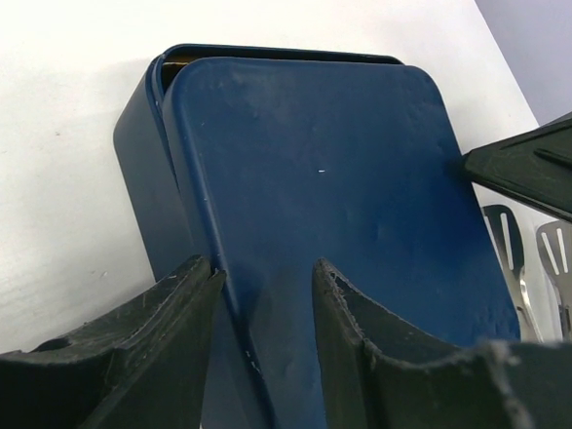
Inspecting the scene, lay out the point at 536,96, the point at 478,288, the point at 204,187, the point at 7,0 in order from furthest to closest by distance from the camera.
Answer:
the point at 536,96, the point at 478,288, the point at 7,0, the point at 204,187

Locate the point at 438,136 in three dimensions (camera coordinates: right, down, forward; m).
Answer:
(0.091, -0.046, 0.254)

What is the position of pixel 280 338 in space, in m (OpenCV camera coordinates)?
(-0.002, 0.045, 0.152)

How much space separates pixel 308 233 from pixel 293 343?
0.04 m

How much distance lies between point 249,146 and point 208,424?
0.393 feet

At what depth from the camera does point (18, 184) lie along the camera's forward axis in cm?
17.8

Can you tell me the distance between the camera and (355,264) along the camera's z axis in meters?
0.19

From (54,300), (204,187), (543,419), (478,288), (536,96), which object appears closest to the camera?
(543,419)

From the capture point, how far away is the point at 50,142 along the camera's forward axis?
0.626 ft

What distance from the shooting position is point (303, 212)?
0.18 metres

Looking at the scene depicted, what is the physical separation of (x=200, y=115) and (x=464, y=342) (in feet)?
0.56

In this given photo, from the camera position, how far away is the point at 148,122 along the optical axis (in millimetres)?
168

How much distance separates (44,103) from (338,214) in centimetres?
14.7

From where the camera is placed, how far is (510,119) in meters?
0.49

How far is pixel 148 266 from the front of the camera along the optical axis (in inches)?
7.92

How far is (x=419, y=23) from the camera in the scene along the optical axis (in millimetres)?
433

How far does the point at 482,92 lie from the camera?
47.0cm

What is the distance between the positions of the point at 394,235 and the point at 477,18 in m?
0.45

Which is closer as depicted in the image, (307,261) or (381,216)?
(307,261)

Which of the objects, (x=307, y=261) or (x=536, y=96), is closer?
(x=307, y=261)

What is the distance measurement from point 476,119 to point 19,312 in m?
0.43

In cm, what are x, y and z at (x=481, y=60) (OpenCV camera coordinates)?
(22.8, -17.9, 49.4)

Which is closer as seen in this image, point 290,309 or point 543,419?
point 543,419
